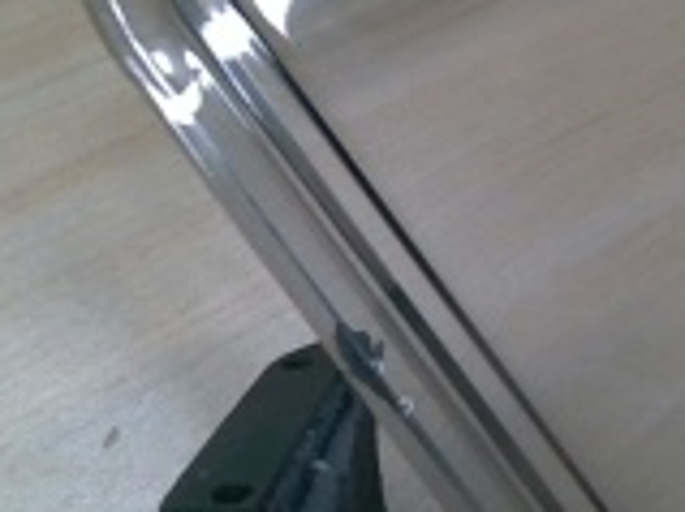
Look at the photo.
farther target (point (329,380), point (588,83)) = point (588,83)
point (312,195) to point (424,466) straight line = 1.6 in
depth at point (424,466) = 4.5 in
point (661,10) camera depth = 6.4 in
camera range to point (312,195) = 5.1 in
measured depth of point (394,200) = 5.2 in
